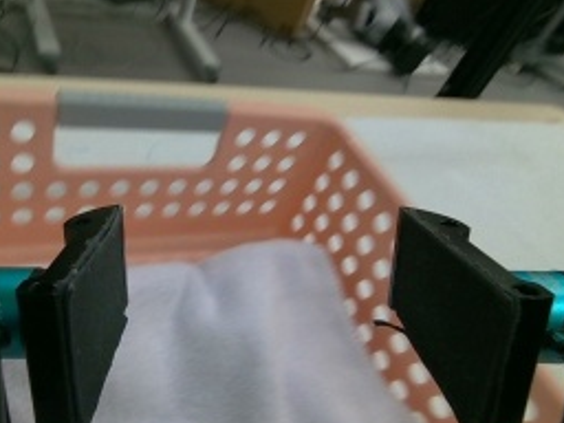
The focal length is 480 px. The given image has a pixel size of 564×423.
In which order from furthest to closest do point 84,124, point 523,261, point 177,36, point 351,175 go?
point 177,36 → point 523,261 → point 351,175 → point 84,124

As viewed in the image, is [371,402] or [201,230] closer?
[371,402]

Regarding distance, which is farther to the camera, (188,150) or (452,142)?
(452,142)

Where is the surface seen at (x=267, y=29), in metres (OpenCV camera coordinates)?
(-0.078, -0.888, 2.359)

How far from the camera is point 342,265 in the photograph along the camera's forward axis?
0.262 metres

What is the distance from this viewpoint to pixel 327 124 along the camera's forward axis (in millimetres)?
260

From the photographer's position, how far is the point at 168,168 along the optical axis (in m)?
0.234

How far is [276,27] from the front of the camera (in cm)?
235.0

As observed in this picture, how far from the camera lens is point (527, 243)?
0.414 metres

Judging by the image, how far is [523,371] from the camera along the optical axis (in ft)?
0.244

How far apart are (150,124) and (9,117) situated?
0.061 meters

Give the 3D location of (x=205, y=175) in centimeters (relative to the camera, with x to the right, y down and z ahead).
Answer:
(-4.0, -1.9, 24.9)

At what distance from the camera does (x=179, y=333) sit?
224mm

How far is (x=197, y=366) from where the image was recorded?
0.215 metres

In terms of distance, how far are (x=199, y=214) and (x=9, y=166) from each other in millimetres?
103

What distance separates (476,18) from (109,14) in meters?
2.178

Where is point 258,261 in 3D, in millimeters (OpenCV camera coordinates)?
(-14, 28, 269)

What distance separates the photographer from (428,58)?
281.8 cm

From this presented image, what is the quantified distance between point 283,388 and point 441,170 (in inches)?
11.76

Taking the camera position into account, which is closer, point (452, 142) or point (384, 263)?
point (384, 263)

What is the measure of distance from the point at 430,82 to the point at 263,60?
3.156 ft

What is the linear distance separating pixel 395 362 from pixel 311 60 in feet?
7.202

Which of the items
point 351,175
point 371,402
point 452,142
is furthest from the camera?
point 452,142
